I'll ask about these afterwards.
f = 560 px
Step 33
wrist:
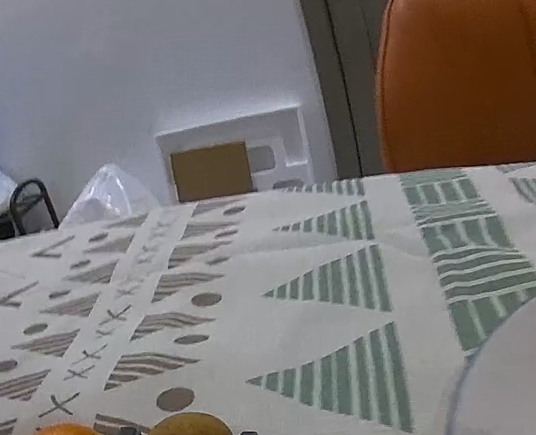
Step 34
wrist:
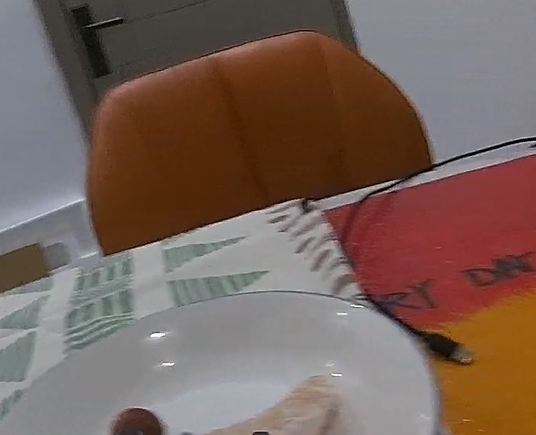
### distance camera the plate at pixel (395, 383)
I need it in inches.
8.5

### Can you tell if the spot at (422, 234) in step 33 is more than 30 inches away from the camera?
No.

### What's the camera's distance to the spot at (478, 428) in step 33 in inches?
6.5

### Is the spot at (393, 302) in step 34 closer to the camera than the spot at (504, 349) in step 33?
No.

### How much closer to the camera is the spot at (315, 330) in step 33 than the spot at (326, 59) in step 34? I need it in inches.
19.9

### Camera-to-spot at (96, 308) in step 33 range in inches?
14.1

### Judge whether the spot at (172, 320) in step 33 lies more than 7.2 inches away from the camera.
Yes.

